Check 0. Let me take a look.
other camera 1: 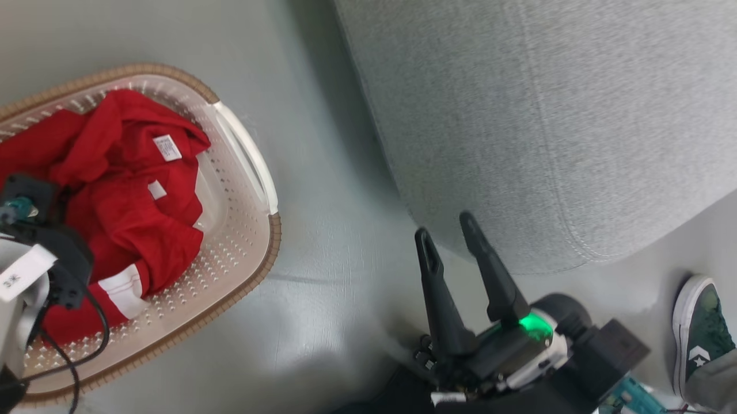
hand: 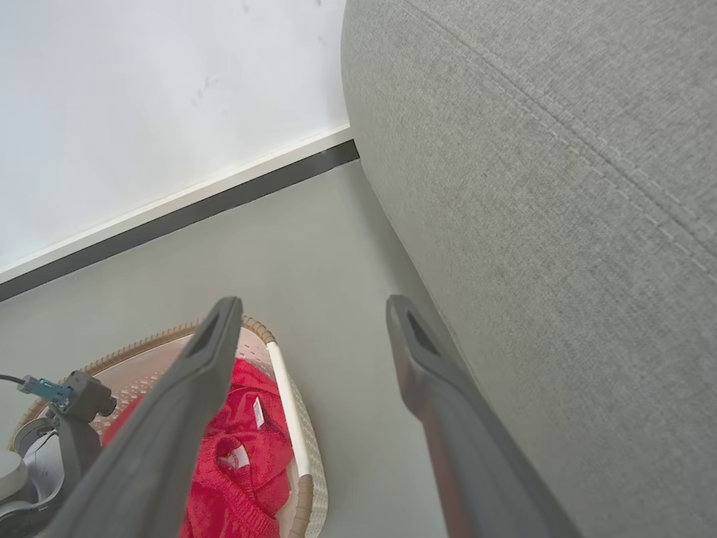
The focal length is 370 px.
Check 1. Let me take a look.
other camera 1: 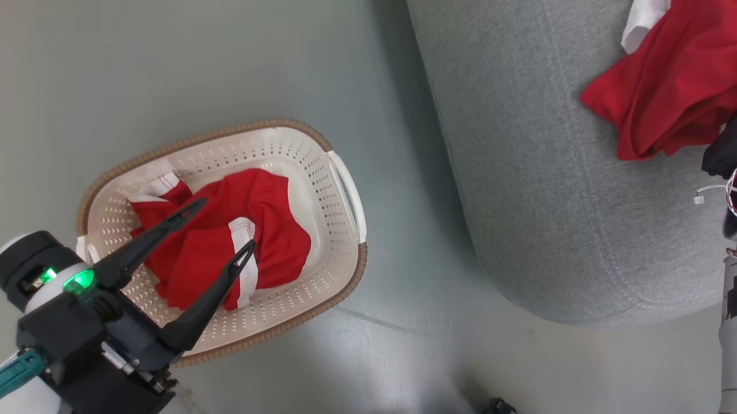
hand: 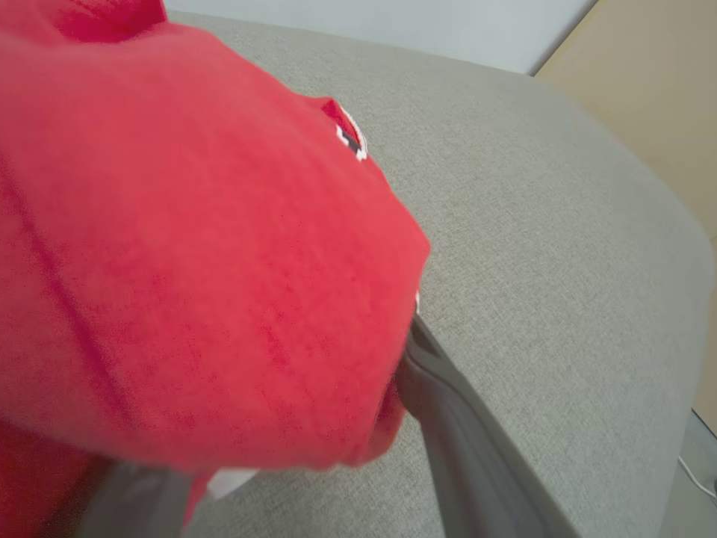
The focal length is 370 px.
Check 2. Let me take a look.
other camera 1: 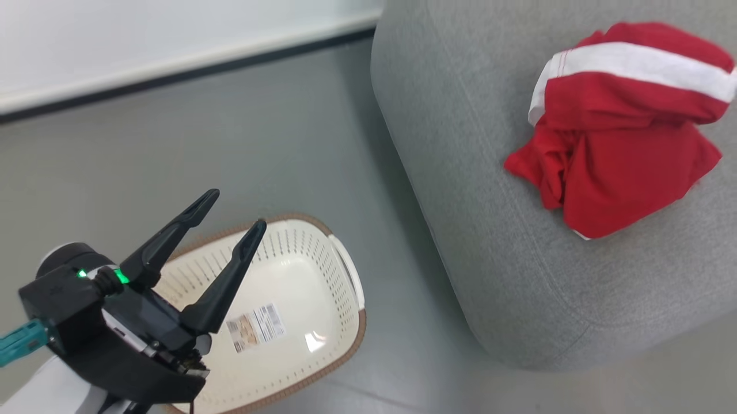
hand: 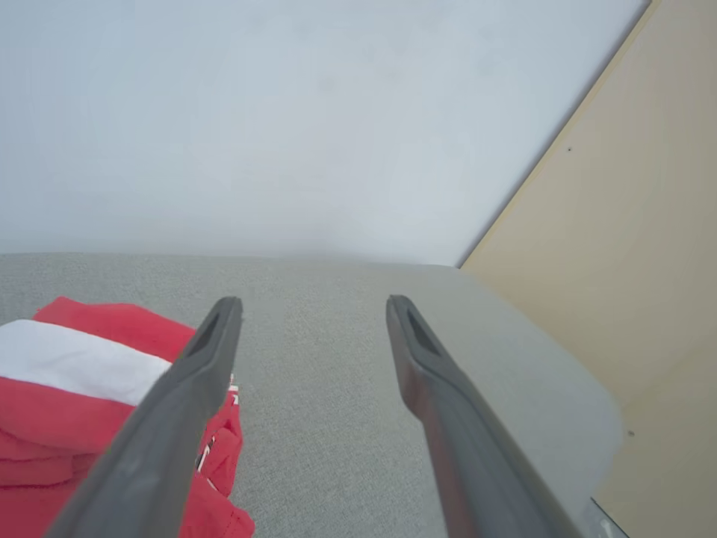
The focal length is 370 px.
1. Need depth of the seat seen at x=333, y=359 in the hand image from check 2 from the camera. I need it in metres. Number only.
0.394
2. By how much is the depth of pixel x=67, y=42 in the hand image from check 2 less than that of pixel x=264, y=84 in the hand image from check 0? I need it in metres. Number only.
0.146
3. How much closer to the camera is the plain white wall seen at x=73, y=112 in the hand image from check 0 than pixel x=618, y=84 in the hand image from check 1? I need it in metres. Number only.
0.263
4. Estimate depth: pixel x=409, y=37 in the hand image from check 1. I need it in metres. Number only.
0.551
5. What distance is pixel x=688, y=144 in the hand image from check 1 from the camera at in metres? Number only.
0.691
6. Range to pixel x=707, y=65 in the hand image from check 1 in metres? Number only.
0.646
